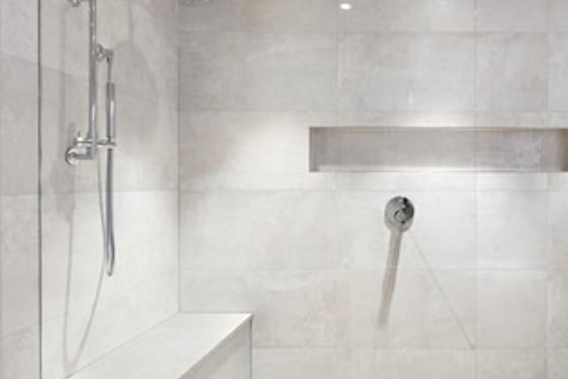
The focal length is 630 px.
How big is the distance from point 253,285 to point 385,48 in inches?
38.4

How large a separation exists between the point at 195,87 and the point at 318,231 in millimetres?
685

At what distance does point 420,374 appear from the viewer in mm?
2217

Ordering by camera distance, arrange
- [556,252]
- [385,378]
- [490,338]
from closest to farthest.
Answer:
[385,378] < [490,338] < [556,252]

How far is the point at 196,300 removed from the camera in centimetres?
246

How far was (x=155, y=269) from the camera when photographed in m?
2.53

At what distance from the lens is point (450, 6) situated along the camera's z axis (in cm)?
219

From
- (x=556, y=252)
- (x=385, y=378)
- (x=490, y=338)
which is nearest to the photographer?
(x=385, y=378)

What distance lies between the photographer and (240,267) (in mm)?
2365

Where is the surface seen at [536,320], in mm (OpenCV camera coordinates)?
(1239, 646, 2946)

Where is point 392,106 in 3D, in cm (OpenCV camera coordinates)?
(38, -29, 217)

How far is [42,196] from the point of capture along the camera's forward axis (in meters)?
2.32

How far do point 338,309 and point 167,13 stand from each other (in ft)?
4.01

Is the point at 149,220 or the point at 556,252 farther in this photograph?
the point at 556,252

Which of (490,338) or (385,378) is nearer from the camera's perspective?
(385,378)

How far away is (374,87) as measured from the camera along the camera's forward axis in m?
2.15

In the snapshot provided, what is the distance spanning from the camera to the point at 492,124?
243cm

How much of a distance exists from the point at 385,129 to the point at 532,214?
3.81ft

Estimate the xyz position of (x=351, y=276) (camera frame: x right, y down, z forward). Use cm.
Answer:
(24, 31, 222)

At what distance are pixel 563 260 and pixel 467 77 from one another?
149cm

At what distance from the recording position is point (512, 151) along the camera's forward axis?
278 centimetres

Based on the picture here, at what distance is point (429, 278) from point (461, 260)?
0.14m

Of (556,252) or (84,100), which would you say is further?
(556,252)
